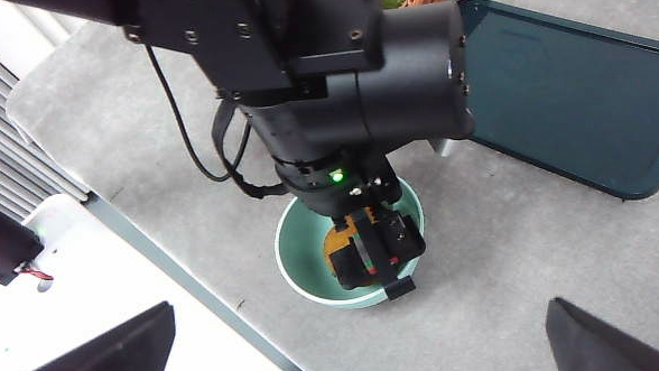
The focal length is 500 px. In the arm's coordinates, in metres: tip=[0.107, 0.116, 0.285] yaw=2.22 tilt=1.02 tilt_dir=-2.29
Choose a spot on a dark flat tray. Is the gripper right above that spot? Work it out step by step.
Dark flat tray: pixel (576, 94)
Spot straight below the gripper: below the image
Error right in the image ≈ 0.122 m
Error up in the image ≈ 0.293 m
Image right, in the arm's axes = (cos(yaw), sin(yaw)) = (cos(2.22), sin(2.22)) = (-0.605, 0.797)
Image up, in the arm's axes = (-sin(yaw), cos(yaw)) = (-0.797, -0.605)
Move = error right * image right + error up * image up = 0.122 * (-0.605, 0.797) + 0.293 * (-0.797, -0.605) = (-0.307, -0.080) m
New position = tip + move = (0.107, 0.116) + (-0.307, -0.080) = (-0.200, 0.036) m
Distance to move = sqrt((-0.307)^2 + (-0.080)^2) = 0.317 m
Lined up (within 0.02 m)? 0.317 >= 0.02, so no
